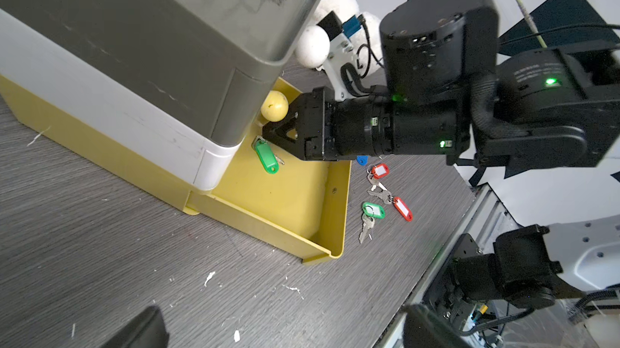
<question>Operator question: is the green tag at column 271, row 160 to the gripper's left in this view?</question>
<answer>yep</answer>
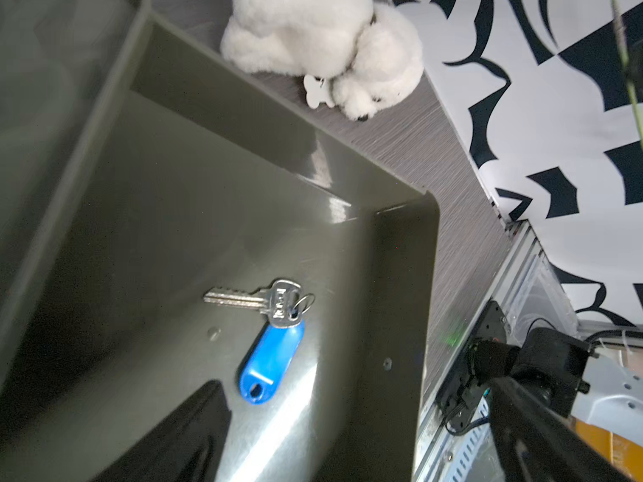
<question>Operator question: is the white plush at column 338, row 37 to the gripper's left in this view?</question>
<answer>yep</answer>
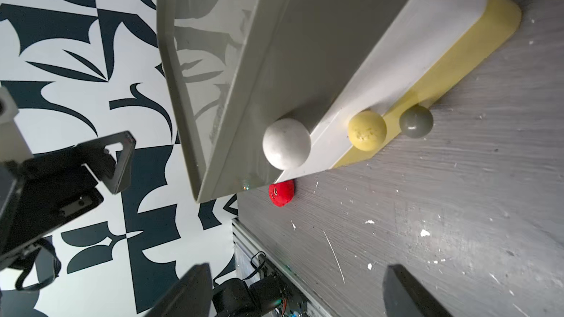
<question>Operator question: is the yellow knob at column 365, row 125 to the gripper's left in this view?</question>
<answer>nope</answer>
